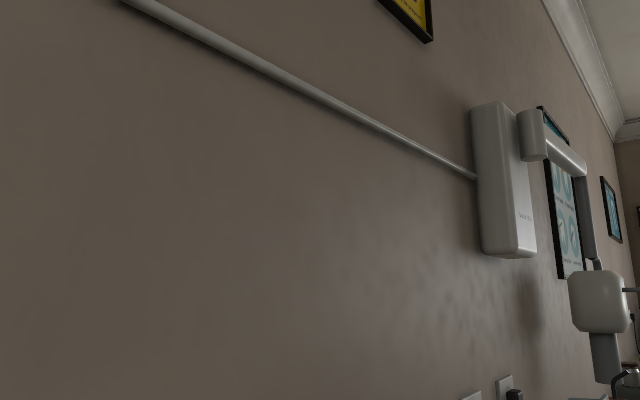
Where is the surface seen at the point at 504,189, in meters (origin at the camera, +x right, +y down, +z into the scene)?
(0.364, -0.021, 0.845)

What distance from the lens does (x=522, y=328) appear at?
3.325ft

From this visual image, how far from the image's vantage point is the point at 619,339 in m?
2.28

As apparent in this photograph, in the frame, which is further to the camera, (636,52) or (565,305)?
(636,52)

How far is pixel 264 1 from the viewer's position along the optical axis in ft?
1.54

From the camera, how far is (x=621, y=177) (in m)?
3.65

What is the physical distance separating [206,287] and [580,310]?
1.08 metres

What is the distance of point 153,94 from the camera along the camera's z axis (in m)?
0.35

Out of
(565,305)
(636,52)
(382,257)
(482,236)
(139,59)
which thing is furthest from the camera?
(636,52)

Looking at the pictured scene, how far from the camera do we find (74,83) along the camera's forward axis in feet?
0.99

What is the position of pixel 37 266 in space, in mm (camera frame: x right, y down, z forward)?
(-177, 42, 269)

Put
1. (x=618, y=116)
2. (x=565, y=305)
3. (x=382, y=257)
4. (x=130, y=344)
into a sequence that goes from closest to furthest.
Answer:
(x=130, y=344)
(x=382, y=257)
(x=565, y=305)
(x=618, y=116)

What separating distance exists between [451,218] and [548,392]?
2.172 feet

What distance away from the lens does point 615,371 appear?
1068 mm

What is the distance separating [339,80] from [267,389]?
37.9 cm

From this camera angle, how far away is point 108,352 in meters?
0.29

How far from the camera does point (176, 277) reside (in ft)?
1.12

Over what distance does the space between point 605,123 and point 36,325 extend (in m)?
3.96

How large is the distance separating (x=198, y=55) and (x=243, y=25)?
76mm

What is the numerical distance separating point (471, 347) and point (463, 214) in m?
0.24

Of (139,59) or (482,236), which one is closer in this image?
(139,59)

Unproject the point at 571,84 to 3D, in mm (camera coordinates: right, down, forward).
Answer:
(1330, -611, 2267)

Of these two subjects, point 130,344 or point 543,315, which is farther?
point 543,315
